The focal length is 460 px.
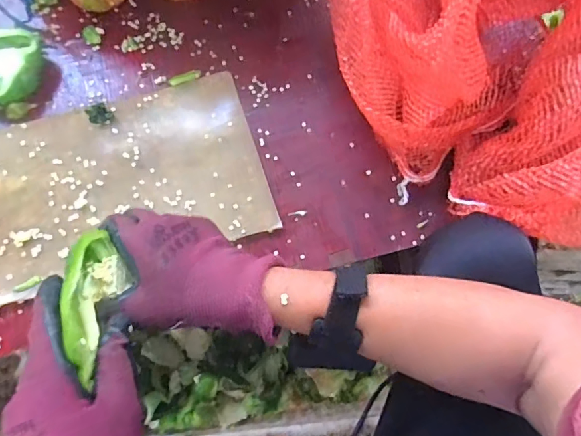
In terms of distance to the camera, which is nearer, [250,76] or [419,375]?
[419,375]

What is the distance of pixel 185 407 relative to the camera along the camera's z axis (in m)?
0.510

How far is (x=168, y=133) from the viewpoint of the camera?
1.579 ft

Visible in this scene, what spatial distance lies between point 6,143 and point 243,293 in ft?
1.061

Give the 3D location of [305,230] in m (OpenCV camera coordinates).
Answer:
(0.015, 0.013, 0.462)

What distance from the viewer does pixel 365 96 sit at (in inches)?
17.19

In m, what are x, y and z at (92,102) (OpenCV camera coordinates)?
(-0.209, -0.122, 0.489)

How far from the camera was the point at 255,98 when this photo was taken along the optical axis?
497 millimetres

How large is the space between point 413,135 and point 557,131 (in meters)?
0.118

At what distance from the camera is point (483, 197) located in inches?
16.49

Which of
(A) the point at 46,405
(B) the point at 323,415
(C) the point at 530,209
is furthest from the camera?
(B) the point at 323,415

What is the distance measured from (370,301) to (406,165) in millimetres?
190

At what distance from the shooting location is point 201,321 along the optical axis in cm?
32.9

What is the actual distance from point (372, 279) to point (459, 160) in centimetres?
20.3

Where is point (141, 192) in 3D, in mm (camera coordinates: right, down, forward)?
(-150, -26, 466)

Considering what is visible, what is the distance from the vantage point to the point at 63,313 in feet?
0.956

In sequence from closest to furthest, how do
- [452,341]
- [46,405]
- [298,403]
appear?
[46,405] → [452,341] → [298,403]

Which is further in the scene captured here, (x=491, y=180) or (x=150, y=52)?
(x=150, y=52)

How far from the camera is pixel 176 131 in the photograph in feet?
1.582

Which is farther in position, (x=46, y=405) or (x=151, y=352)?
(x=151, y=352)

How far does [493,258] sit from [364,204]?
147 millimetres

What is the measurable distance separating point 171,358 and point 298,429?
0.173m

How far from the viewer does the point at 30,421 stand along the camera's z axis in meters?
0.262
